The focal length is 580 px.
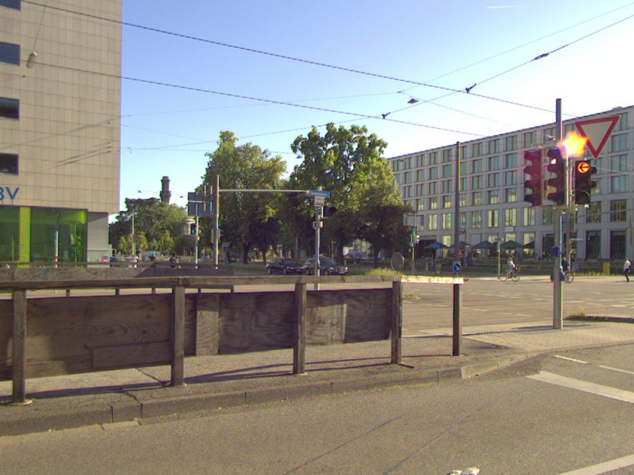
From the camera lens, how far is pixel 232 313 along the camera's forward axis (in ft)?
20.0

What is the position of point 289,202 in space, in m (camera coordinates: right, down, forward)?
(-3.40, -4.06, 70.02)

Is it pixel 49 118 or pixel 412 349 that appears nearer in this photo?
pixel 412 349

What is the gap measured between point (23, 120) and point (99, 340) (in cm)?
3544

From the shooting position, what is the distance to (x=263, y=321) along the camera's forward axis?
20.6ft

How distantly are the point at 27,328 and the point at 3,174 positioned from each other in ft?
114

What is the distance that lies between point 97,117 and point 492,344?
116ft

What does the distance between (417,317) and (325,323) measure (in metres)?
6.78

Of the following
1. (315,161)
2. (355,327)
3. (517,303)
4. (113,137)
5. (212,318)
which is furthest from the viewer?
(315,161)

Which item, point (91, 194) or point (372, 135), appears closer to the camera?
point (91, 194)

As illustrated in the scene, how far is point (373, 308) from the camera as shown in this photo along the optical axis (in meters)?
7.18

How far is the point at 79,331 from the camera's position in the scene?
5.22m

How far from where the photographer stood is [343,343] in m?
8.57

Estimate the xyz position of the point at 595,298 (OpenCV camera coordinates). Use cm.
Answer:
(925, 196, 1957)

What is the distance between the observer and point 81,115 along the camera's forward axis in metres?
37.6

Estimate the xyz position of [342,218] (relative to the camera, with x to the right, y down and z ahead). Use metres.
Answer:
(2.70, -1.93, 62.60)

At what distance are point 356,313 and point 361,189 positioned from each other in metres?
52.7

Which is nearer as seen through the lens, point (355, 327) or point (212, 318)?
point (212, 318)

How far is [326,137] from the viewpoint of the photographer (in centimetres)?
6866

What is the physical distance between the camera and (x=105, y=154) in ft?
126

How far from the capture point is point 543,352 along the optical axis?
866cm

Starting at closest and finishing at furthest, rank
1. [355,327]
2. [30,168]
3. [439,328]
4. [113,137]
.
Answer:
[355,327], [439,328], [30,168], [113,137]

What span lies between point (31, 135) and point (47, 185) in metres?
3.12
